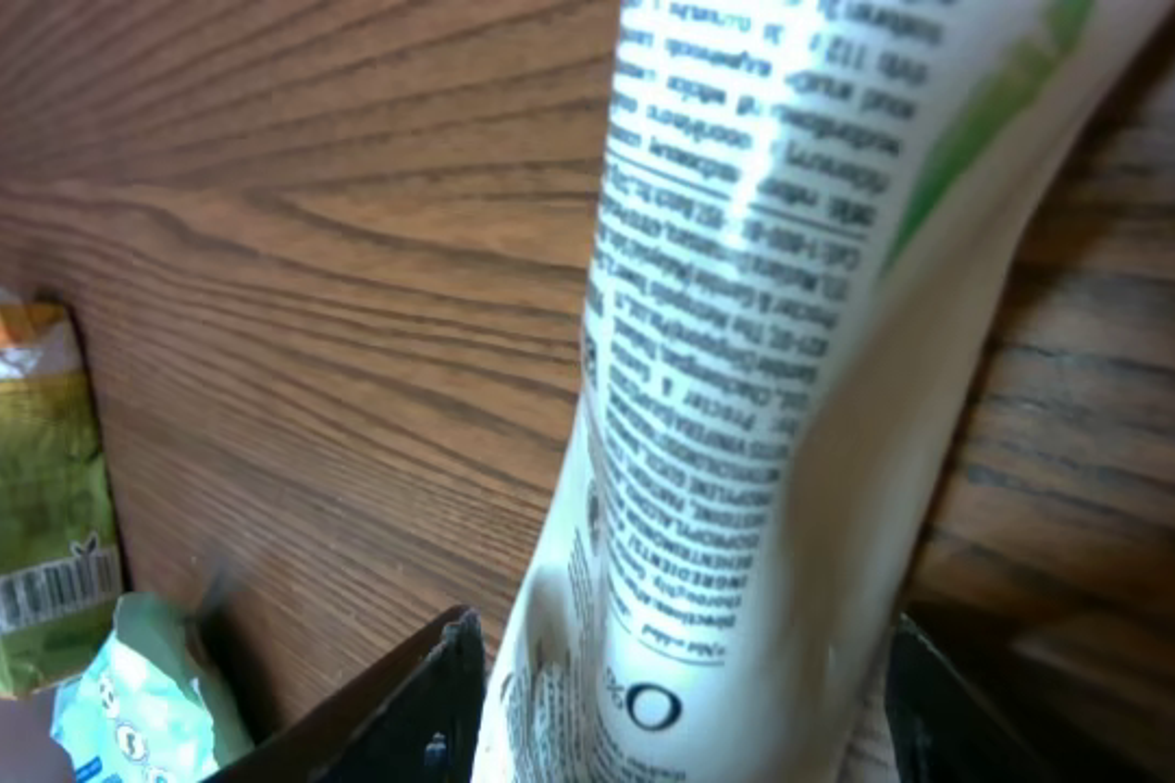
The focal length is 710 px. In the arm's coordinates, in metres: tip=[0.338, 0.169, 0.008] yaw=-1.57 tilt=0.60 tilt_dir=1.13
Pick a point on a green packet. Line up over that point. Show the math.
Green packet: at (59, 586)
Going straight down, the gripper lands at: (681, 647)
Gap right in the picture ~ -0.264 m
Gap up in the picture ~ -0.064 m, ignoring height (the point only appears above the landing spot because of the viewpoint)
Picture right, in the arm's axes = (cos(yaw), sin(yaw)) = (cos(-1.57), sin(-1.57)) = (0.001, -1.000)
Picture up, in the arm's axes = (-sin(yaw), cos(yaw)) = (1.000, 0.001)
Move = gap right * picture right + gap up * picture up = -0.264 * (0.001, -1.000) + (-0.064) * (1.000, 0.001) = (-0.064, 0.264) m
Goal = tip + move = (0.338, 0.169) + (-0.064, 0.264) = (0.274, 0.433) m
Distance to move = sqrt((-0.064)**2 + 0.264**2) = 0.272 m
Already lined up (within 0.02 m)? 0.272 >= 0.02, so no
